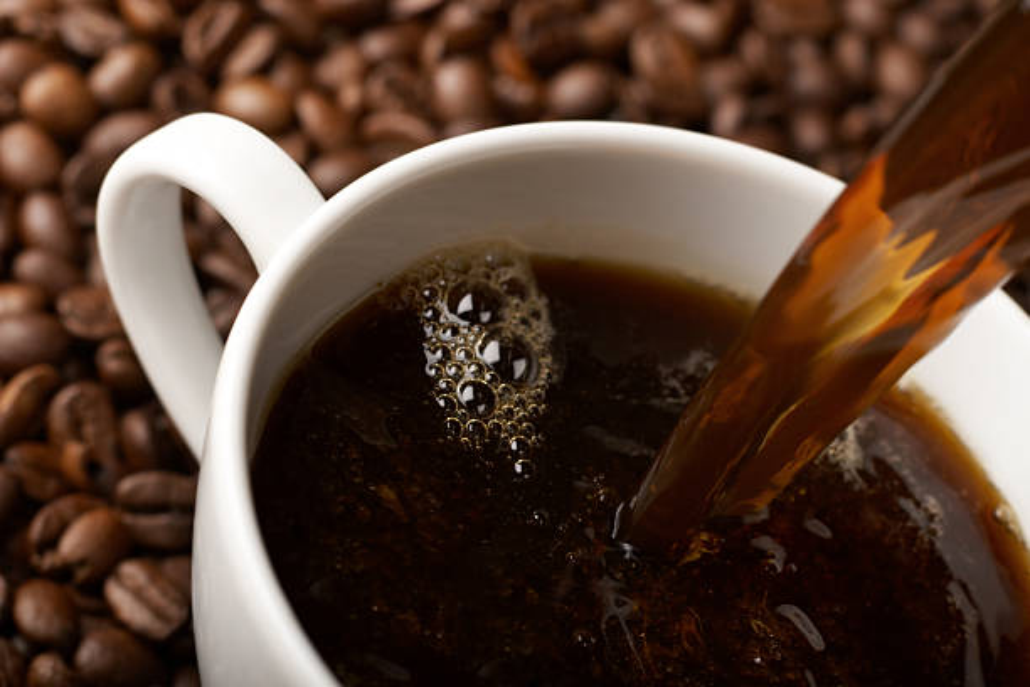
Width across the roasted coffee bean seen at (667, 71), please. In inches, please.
Maybe 0.3 in.
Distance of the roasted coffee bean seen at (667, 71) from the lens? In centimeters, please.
About 24.6 cm from the camera.
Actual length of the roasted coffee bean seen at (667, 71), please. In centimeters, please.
I'd say 1.2 cm.
